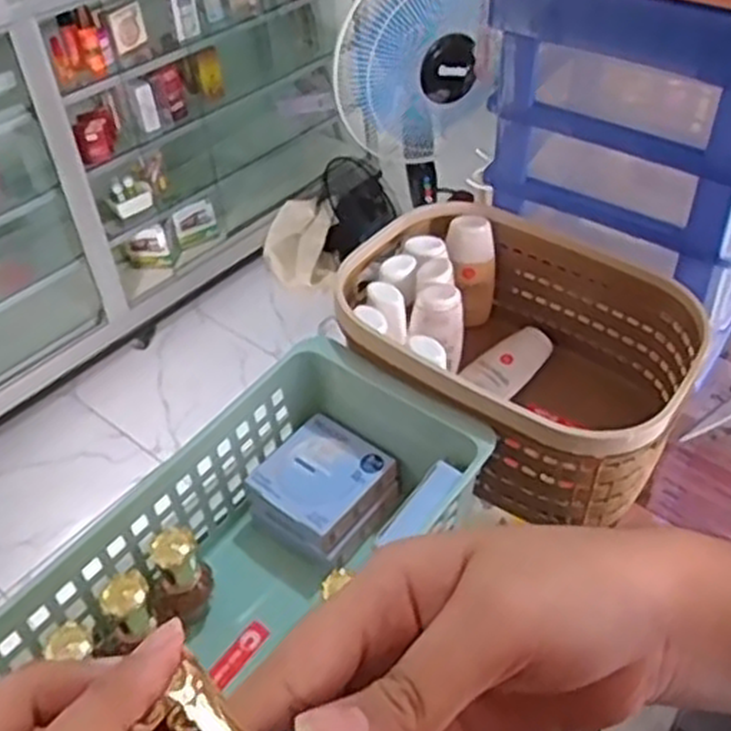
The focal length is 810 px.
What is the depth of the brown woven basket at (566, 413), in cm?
53.9
